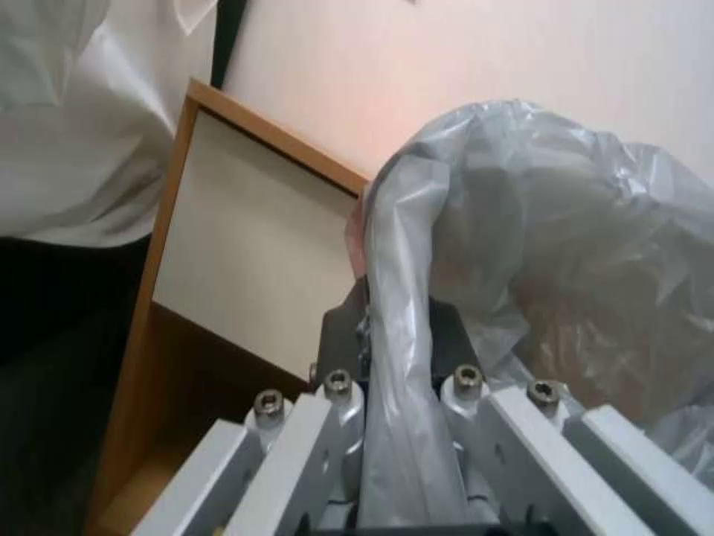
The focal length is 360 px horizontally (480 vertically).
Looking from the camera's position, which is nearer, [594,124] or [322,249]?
[322,249]

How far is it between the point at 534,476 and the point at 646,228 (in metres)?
0.111

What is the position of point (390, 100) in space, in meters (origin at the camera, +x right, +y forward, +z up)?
(0.056, 0.632, 0.229)

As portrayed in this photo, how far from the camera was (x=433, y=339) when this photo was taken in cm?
11.5

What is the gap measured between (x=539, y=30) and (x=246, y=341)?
619mm

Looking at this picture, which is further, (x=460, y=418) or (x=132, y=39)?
(x=132, y=39)

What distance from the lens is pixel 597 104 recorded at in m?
0.644

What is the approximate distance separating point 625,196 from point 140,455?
525mm

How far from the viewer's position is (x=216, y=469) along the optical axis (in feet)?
0.254

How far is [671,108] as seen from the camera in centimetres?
64.7

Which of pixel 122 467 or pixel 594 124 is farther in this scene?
pixel 594 124

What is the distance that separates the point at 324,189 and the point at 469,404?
261 mm

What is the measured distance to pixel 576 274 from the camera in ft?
0.517

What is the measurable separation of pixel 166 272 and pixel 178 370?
0.190 m

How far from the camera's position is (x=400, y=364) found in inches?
3.96

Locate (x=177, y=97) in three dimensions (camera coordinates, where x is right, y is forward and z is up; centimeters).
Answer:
(-21.9, 42.8, 15.9)

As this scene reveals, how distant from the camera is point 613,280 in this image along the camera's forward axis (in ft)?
0.500

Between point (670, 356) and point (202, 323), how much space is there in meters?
0.351

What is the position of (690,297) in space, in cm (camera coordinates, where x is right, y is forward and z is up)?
(13.5, 14.6, -0.7)

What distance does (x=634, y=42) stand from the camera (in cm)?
62.4

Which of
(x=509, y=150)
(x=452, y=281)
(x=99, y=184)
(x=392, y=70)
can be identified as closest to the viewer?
(x=509, y=150)

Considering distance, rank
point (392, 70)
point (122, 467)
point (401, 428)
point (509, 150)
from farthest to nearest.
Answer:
point (392, 70) → point (122, 467) → point (509, 150) → point (401, 428)

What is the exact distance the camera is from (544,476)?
71 millimetres
